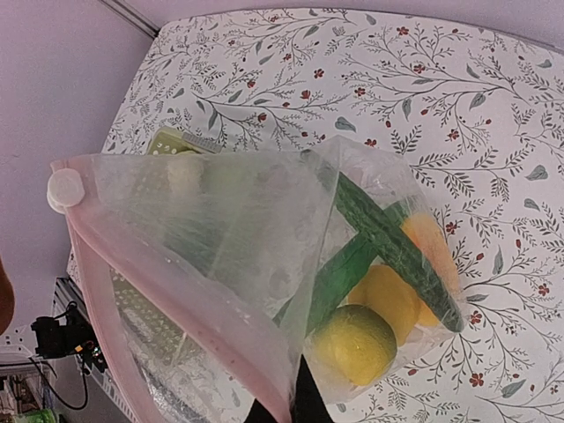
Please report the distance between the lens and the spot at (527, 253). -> 25.7cm
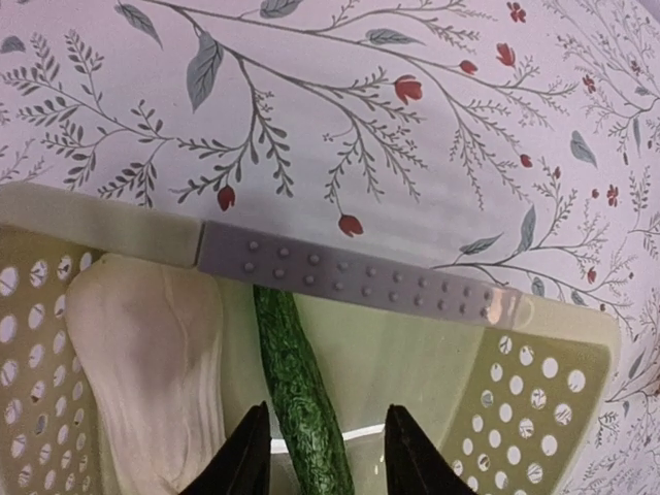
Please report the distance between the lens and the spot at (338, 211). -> 15.8cm
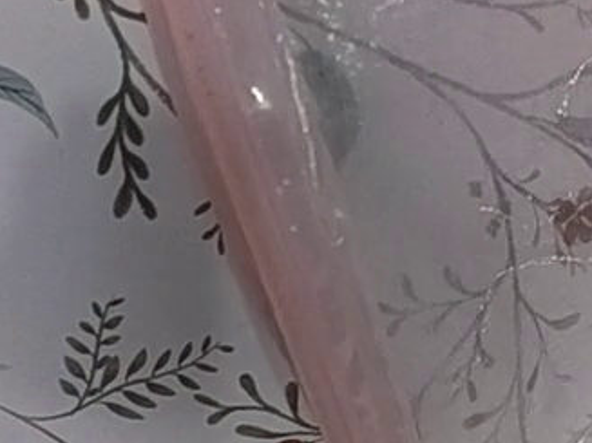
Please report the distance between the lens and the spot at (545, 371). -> 15.3cm
